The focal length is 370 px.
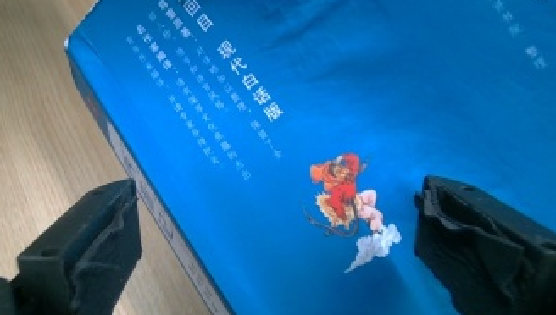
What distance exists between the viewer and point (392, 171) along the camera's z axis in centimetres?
12.0

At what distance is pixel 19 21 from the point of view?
21.9 cm

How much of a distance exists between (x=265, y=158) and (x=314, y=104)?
24 millimetres

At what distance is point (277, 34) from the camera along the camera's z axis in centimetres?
12.2

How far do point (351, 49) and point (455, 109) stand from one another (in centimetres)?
3.6

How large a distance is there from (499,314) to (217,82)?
99mm

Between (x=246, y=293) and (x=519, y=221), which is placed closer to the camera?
(x=519, y=221)

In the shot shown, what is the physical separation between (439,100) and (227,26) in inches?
2.83

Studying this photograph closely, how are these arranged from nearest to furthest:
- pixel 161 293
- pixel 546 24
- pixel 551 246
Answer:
pixel 551 246, pixel 546 24, pixel 161 293

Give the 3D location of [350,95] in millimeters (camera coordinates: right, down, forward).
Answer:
(23, -20, 122)

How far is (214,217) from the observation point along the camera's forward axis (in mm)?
122

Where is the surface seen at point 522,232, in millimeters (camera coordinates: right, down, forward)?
(45, 14, 71)

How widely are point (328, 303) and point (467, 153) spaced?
0.064 m

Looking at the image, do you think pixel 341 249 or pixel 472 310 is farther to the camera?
pixel 341 249

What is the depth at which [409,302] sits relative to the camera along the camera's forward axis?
116 millimetres

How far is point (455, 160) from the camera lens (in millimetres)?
119

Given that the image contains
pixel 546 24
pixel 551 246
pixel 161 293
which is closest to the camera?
pixel 551 246

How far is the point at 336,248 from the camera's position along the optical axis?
0.118 meters

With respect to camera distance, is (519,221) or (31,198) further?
(31,198)

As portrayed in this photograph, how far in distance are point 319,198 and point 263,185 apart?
1.9 cm

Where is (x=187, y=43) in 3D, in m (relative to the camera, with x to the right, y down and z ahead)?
(-0.032, -0.040, 0.127)

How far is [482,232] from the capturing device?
2.99 inches

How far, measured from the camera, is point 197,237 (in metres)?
0.117
